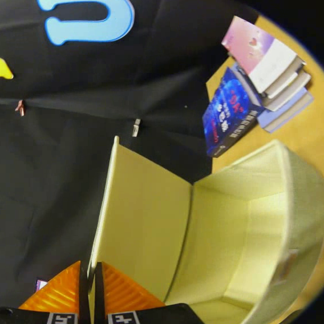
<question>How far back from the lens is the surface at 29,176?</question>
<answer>0.832 m</answer>
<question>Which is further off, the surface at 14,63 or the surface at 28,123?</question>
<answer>the surface at 28,123</answer>
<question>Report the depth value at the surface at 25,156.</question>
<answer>0.857 m</answer>
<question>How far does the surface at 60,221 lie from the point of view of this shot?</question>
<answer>0.812 m</answer>
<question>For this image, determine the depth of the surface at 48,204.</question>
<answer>0.819 m</answer>
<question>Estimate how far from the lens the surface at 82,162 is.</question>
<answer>0.928 m</answer>
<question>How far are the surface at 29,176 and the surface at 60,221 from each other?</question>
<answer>0.343 m</answer>
